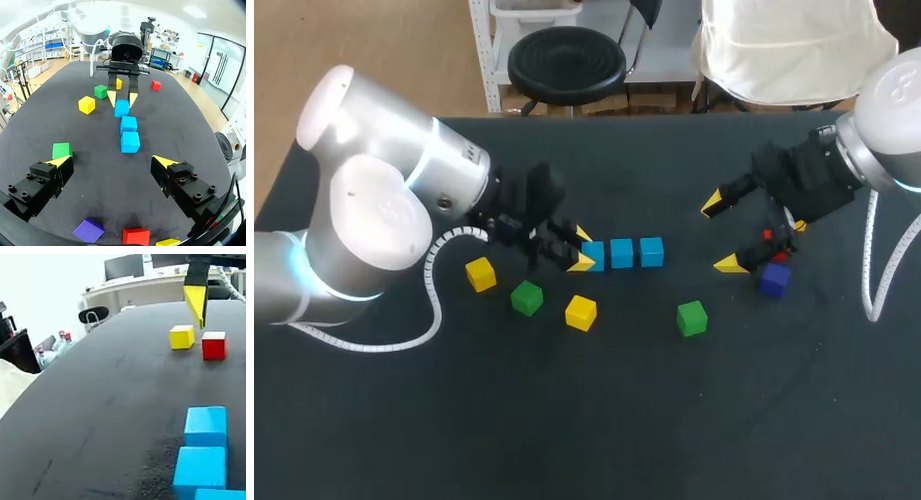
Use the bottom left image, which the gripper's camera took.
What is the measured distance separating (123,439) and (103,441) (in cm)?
2.1

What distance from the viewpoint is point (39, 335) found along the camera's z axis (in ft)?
7.902

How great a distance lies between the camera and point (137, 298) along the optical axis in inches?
128.94

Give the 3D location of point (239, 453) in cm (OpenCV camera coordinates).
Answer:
(8.8, 5.8, 15.2)

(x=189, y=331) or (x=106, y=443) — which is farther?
(x=189, y=331)

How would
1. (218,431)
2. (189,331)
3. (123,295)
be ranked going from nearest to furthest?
(218,431) → (189,331) → (123,295)

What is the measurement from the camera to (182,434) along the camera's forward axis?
0.191 metres

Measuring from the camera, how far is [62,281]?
2673mm

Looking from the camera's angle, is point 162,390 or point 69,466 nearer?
point 69,466

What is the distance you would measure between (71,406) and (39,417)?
5.1 centimetres

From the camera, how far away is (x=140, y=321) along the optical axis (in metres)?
0.572

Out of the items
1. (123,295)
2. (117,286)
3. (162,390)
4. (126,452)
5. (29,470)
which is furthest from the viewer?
(123,295)

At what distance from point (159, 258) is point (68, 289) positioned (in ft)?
3.836

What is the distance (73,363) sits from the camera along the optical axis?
433 millimetres

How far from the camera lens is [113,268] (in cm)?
305.4

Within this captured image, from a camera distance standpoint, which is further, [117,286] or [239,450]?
[117,286]

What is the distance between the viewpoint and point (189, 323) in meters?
0.467

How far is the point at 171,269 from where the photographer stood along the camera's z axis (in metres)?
2.700

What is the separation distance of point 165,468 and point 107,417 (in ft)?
0.331

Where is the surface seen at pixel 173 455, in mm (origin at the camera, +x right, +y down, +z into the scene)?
(39, 63, 174)

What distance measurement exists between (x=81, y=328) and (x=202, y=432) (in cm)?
291.9

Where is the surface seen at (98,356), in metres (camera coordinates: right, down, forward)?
(-0.046, -0.038, 0.425)

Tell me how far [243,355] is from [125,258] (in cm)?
309.0
